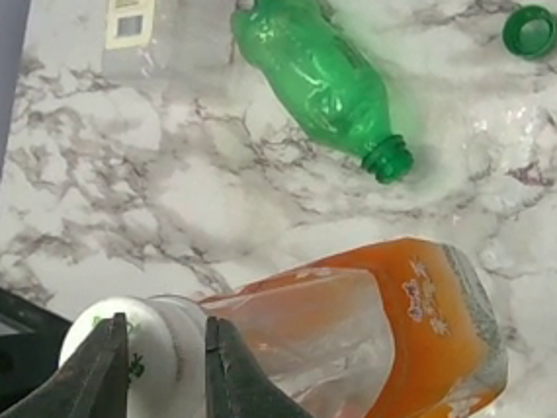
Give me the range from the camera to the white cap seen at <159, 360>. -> 0.151 meters
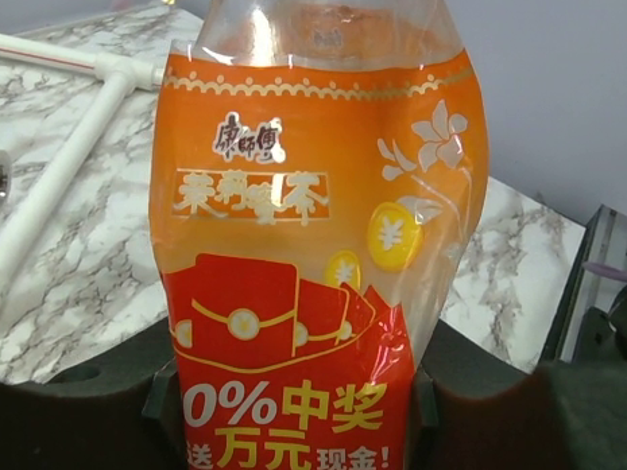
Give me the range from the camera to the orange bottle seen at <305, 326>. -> 0.074 meters
